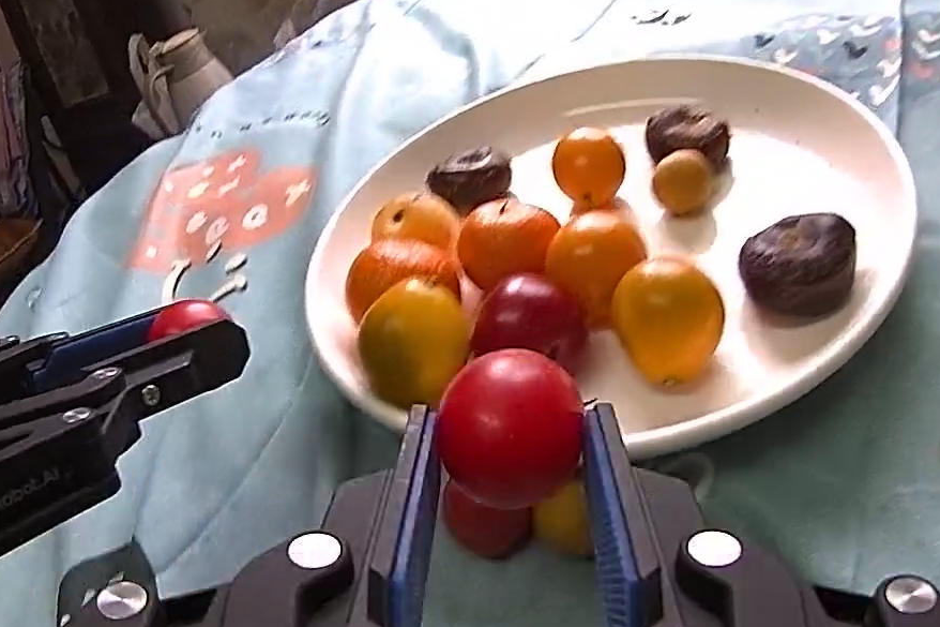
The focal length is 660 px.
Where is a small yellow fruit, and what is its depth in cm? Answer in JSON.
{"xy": [415, 336], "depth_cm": 20.8}
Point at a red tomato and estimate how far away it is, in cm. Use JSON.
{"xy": [511, 418], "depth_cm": 11.4}
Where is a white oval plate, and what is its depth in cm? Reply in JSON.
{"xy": [807, 151], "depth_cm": 28.6}
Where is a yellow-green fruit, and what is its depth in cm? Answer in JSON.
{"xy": [558, 520], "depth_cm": 18.0}
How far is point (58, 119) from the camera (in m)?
1.613
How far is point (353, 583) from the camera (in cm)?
7.2
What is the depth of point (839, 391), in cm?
19.7
